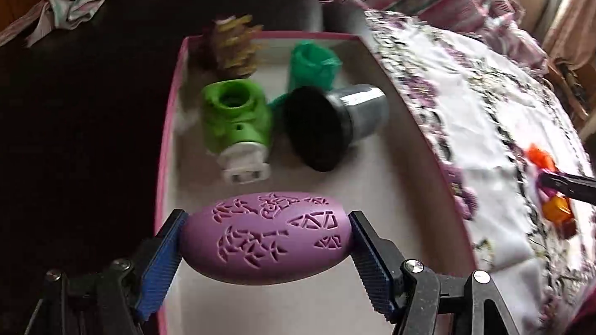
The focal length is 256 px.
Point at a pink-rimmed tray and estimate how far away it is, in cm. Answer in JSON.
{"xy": [414, 119], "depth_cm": 18.2}
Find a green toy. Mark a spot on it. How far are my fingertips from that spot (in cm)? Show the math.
Where the fingertips would meet: pixel (265, 210), depth ≈ 13.1 cm
Green toy: pixel (236, 119), depth ≈ 15.9 cm
Ahead = object depth − fingertip depth = 15.9 − 13.1 = 2.8 cm
Right of the fingertips ≈ -1.9 cm
Down from the fingertips ≈ -5.0 cm
Distance = √(ahead² + right² + down²) = √(2.8² + (-1.9)² + (-5.0)²) = 6.0 cm
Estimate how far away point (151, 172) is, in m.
0.182
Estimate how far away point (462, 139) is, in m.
0.221
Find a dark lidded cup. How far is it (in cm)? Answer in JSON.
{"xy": [335, 125], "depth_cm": 15.6}
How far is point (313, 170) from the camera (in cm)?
18.2
